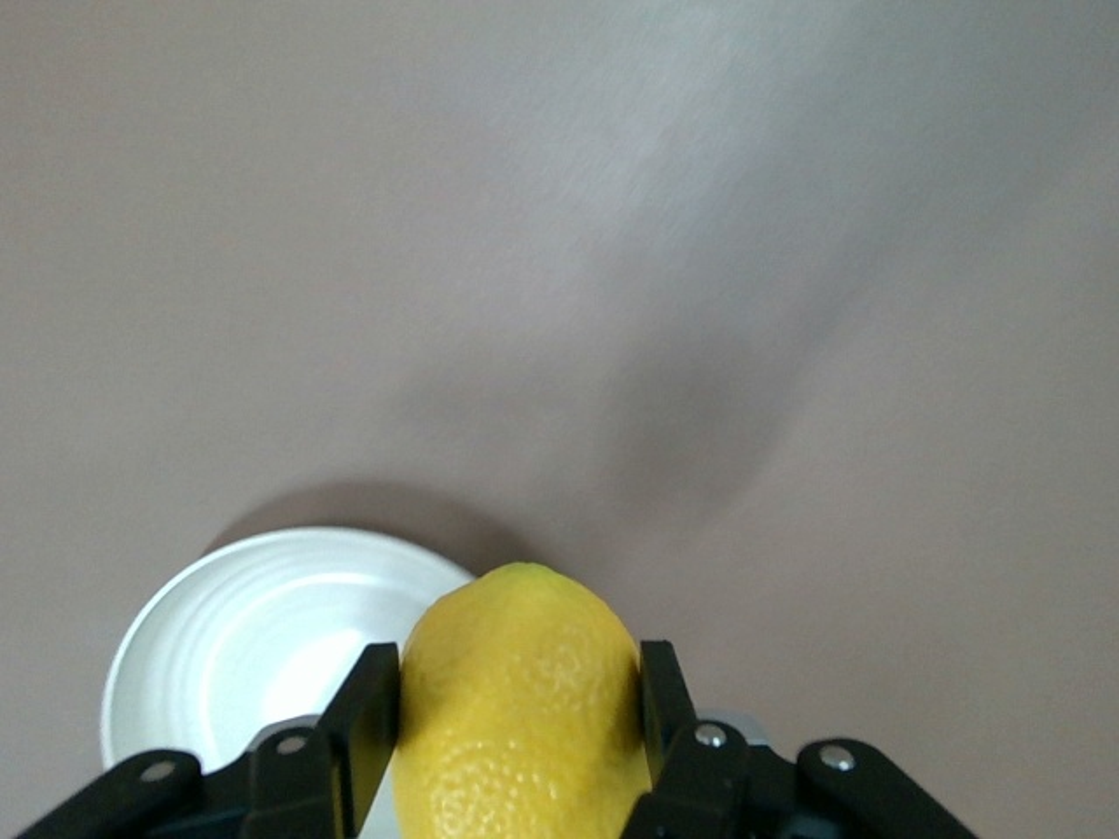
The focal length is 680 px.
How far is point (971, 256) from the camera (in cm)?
26.9
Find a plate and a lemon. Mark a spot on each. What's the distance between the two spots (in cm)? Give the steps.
Plate: pixel (250, 638), depth ≈ 30.0 cm
Lemon: pixel (518, 743), depth ≈ 13.6 cm
Offset in the image plane ≈ 13.4 cm
Depth offset = 30.0 - 13.6 = 16.4 cm
Distance = √(offset in the image plane² + depth offset²) = √(13.4² + 16.4²) = 21.2 cm
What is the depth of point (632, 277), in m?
0.276
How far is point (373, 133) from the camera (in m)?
0.269
